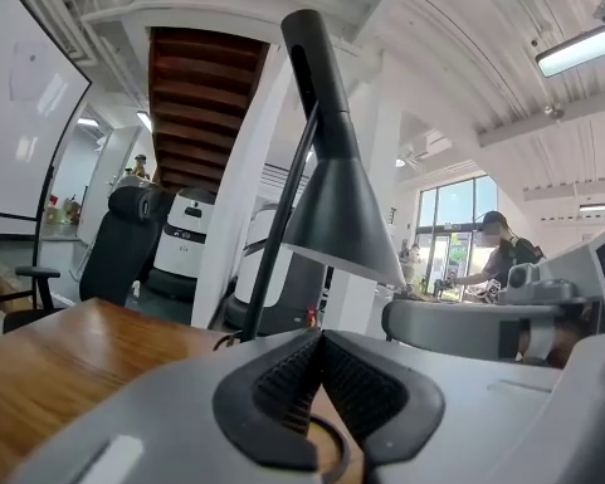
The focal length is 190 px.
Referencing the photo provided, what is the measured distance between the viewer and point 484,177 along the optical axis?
14.220ft

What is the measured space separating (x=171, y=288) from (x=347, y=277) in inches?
61.14

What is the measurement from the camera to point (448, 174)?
5.326 meters

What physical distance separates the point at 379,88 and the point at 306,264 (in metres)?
1.509

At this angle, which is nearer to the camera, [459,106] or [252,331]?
[252,331]

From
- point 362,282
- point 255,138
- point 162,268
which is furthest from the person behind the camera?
point 162,268

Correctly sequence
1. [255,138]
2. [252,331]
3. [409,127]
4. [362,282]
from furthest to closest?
[409,127]
[255,138]
[362,282]
[252,331]

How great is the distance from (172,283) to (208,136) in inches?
69.33

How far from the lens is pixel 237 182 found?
111.1cm

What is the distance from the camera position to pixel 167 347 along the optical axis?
371 millimetres

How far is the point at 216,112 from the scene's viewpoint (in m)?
1.875

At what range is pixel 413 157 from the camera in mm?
5444

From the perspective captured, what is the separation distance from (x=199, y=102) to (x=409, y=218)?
24.515 feet

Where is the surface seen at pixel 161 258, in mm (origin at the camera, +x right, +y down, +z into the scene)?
(-1319, 155, 1580)

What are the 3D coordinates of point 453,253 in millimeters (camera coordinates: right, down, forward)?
(4940, 393, 5138)

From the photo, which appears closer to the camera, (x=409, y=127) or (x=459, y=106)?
(x=459, y=106)

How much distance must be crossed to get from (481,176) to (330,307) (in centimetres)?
695.1

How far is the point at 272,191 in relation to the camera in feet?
21.936

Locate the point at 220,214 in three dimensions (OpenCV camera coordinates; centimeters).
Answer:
(-49.0, -16.4, 109.4)

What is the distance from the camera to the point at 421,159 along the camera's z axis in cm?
537.2

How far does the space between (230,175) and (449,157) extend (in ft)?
21.920

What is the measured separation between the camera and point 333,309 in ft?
3.822

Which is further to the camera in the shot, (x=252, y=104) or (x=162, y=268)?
(x=162, y=268)
